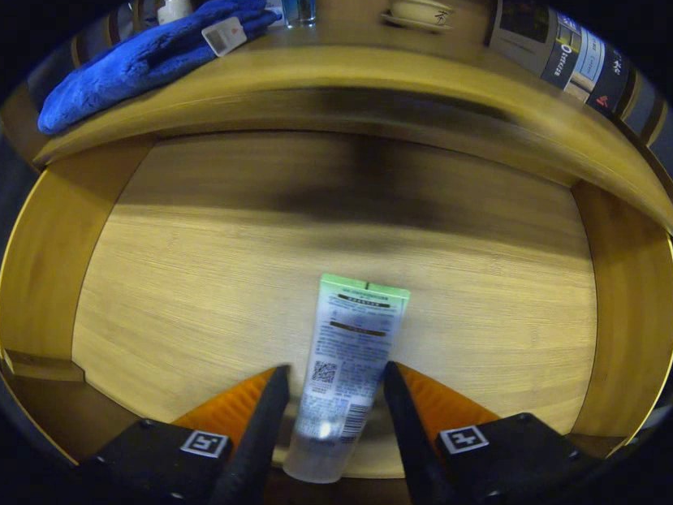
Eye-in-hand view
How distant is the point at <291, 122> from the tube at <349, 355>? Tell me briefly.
Best guess: 21.0 centimeters.

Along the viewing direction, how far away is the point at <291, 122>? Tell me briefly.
Roughly 20.0 centimeters.

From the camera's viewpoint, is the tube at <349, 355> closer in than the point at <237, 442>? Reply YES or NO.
NO.

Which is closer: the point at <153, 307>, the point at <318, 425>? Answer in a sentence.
The nearer one is the point at <318, 425>.

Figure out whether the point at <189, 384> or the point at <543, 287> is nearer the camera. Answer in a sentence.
The point at <189, 384> is nearer the lens.

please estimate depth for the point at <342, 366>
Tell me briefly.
14.3 centimeters from the camera.

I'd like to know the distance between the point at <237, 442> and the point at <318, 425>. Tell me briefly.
About 7.9 centimeters, straight-line.

